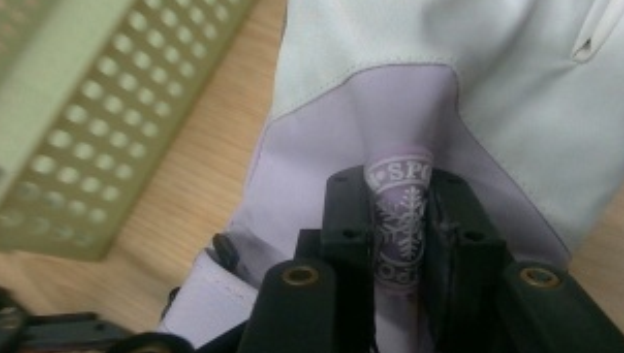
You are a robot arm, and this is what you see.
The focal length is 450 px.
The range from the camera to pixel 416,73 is 9 cm.
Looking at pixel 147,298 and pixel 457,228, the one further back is pixel 147,298.
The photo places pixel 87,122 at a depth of 25 cm.
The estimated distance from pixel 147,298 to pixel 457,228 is 23 cm.
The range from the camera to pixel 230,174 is 28 cm.
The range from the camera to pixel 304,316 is 6 cm.
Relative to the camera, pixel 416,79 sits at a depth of 9 cm.
